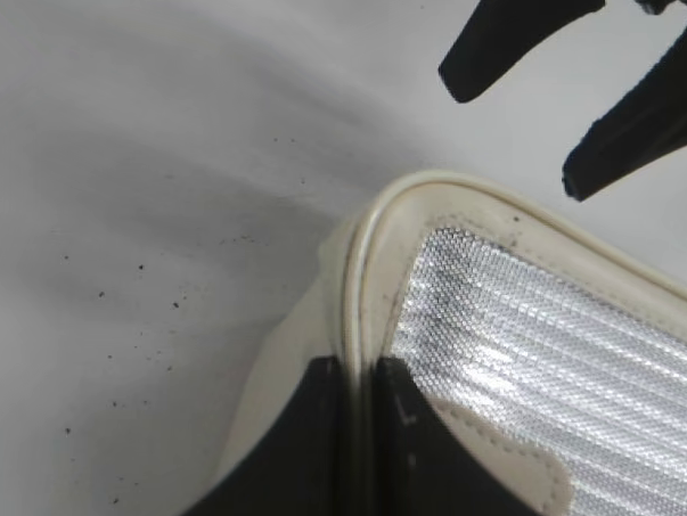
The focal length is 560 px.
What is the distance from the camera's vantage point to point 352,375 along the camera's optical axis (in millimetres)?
112

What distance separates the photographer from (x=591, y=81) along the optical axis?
0.846 feet

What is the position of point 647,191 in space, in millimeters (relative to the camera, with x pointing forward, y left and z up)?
(260, -141, 31)

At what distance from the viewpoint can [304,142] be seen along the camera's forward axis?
22.0 centimetres

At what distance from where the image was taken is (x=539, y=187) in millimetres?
243

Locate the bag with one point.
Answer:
[548, 368]

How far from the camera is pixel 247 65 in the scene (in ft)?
0.718

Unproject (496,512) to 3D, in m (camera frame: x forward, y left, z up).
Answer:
(0.067, -0.018, -0.030)

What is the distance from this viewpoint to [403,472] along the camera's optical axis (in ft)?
0.252

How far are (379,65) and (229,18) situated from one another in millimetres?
63

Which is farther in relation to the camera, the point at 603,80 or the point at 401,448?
the point at 603,80

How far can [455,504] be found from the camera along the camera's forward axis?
0.069 metres

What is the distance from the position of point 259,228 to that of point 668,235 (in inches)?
7.44

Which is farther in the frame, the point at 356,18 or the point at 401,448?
the point at 356,18

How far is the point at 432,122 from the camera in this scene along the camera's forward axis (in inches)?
9.11

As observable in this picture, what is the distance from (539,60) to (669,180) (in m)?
0.084
